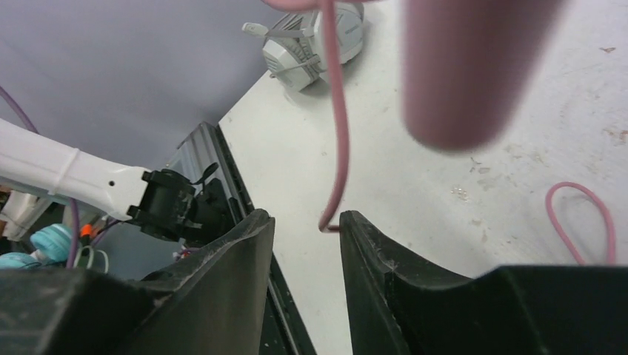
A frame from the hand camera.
[request] What distance along the pointing axis separates the jaws from the white-grey headphones near (293, 49)? Use inches.
[reply] around 14.0 inches
[request] Must the jaws be moved left so they line up with the white-grey headphones near (293, 49)?
[reply] yes
